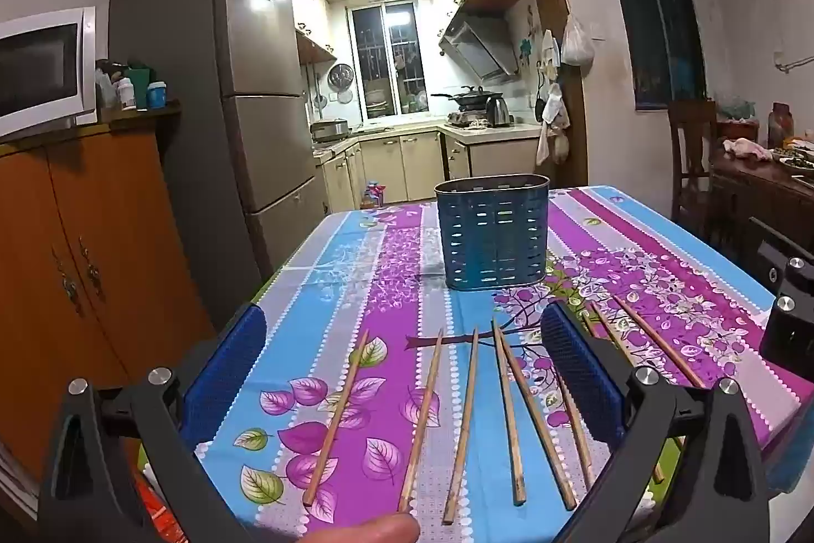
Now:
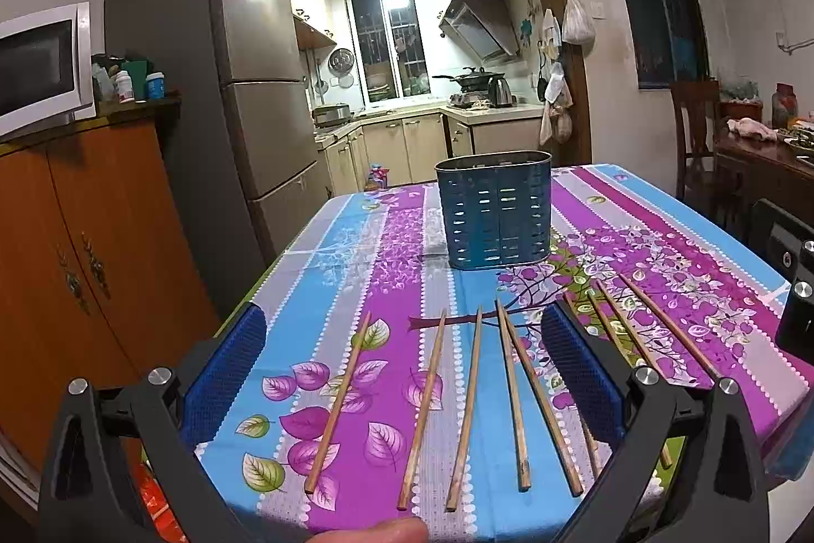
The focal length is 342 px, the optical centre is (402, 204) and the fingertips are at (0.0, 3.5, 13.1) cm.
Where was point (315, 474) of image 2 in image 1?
[313, 487]
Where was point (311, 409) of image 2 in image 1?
[309, 424]
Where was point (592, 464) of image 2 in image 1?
[585, 479]
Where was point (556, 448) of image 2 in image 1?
[551, 464]
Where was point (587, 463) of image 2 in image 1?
[581, 479]
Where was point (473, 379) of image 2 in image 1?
[470, 397]
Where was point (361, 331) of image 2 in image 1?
[359, 348]
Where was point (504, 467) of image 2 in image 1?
[500, 483]
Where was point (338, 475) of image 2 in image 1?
[336, 488]
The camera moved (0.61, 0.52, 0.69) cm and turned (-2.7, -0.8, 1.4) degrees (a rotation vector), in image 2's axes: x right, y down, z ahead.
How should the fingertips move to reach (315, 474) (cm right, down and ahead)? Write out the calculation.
Match in image 1: (313, 487)
Lens distortion: significant, but it mostly cancels in the depth
Without the rotation = (313, 487) rotated by (2.7, 0.8, -1.4) degrees = (328, 462)
Disparity in x = 328 - 315 = 13 px
Pixels from centre = 328 - 402 = -74 px
Depth = (focal length * move right - pixels from centre * move ahead) / disparity = (342 * 0.61 - (-74) * 0.69) / 13 = (208.62 - (-51.06)) / 13 = 259.68 / 13 = 20.0 cm
Right of the camera ≈ -6.8 cm
Down from the camera ≈ 21.3 cm
Offset = (right, down, depth) - fingertips = (-6.8, 21.3, 20.0) - (0.0, 3.5, 13.1) = (-6.8, 17.8, 6.9) cm
Between the fingers? no
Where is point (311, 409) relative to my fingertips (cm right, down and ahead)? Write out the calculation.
Match in image 1: (309, 424)
Lens distortion: too large to triangulate
Depth ≈ 26.5 cm
Right of the camera ≈ -8.3 cm
Down from the camera ≈ 18.9 cm
Offset = (right, down, depth) - fingertips = (-8.3, 18.9, 26.5) - (0.0, 3.5, 13.1) = (-8.3, 15.4, 13.4) cm
Between the fingers? no
